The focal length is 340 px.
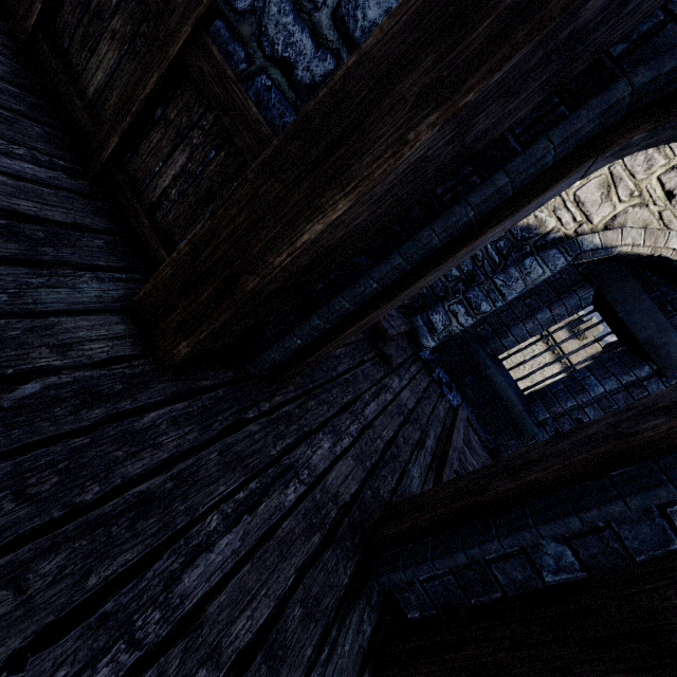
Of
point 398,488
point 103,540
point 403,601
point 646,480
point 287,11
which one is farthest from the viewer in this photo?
point 398,488

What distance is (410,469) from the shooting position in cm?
310

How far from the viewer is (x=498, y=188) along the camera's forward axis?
1.37 meters

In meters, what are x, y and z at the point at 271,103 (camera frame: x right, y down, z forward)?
(-0.30, -1.05, 1.51)

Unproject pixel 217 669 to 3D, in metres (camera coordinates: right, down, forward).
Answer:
(-0.41, 1.11, 1.14)

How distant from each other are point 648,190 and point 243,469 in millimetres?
5790

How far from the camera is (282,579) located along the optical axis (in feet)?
4.94

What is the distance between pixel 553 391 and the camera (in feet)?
19.9

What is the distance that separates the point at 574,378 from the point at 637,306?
1.48 metres

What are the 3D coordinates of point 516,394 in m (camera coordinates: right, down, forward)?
(3.22, 1.00, 6.12)

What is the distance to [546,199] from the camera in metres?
1.62

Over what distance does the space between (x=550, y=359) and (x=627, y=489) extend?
37.3 meters

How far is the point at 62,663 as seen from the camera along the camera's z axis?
2.91 ft

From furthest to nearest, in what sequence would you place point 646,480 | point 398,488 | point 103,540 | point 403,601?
1. point 398,488
2. point 403,601
3. point 646,480
4. point 103,540

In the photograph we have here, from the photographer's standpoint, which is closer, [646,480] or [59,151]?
[646,480]

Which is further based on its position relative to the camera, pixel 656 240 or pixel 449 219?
pixel 656 240

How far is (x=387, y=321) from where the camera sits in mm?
4320

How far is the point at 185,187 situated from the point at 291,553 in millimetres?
1902

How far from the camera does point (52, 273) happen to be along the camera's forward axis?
1453mm

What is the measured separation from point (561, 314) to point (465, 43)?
19.7 ft

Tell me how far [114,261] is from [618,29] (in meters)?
2.27

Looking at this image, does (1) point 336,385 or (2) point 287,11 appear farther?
(1) point 336,385

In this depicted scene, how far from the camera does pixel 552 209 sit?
15.7ft
